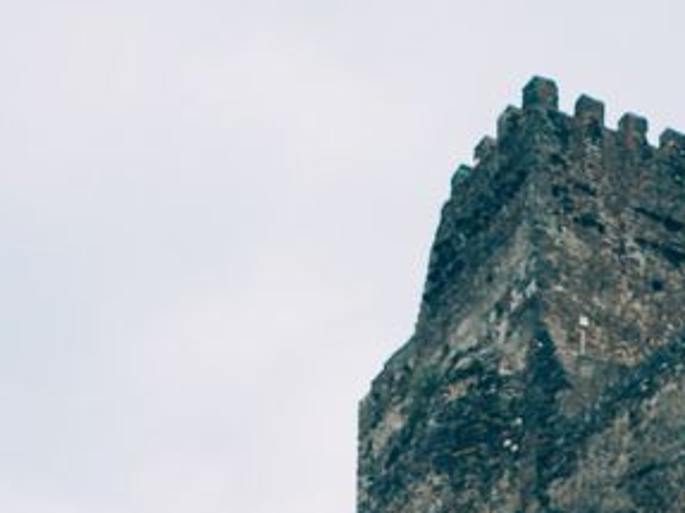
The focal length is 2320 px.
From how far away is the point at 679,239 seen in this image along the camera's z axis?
2939 centimetres

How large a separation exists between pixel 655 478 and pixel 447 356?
5372mm

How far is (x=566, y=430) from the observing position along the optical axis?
85.6 feet

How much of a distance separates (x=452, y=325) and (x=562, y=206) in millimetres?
2084

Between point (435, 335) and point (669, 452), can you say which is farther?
point (435, 335)

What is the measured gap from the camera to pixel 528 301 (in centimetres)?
2764

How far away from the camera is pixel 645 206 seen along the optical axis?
29220mm

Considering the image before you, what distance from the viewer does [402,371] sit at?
29787 millimetres

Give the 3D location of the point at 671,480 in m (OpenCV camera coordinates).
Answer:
(3.34, 2.27, 23.38)

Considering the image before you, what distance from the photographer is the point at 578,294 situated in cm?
2784

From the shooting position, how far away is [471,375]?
91.3 feet

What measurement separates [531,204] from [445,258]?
2.00 m

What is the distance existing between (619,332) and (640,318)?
468 millimetres

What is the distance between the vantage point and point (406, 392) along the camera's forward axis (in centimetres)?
2930

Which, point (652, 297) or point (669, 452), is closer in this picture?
point (669, 452)

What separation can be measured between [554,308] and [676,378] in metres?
3.75

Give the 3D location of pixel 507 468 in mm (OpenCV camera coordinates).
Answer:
(1898, 2450, 26718)

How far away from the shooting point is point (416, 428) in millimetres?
28553

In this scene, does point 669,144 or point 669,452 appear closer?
point 669,452

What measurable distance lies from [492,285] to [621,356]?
74.9 inches

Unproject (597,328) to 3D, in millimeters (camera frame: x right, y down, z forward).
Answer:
(3055, 853, 27716)
